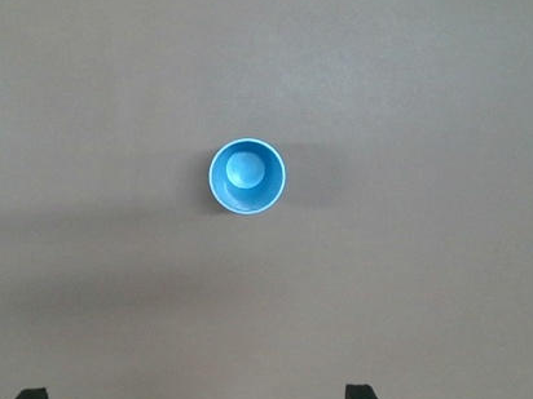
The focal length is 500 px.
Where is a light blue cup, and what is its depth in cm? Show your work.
Position in the image: (246, 171)
Opposite edges: (210, 176), (285, 176)
Size in the image = 285 - 210 = 75 px
Physical size ≈ 9.0 cm
Distance = focal length * physical size / size in the image = 500 * 9.0 / 75 = 60.0 cm
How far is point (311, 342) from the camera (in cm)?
65.6
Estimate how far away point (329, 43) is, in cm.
59.5
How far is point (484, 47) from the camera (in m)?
0.590
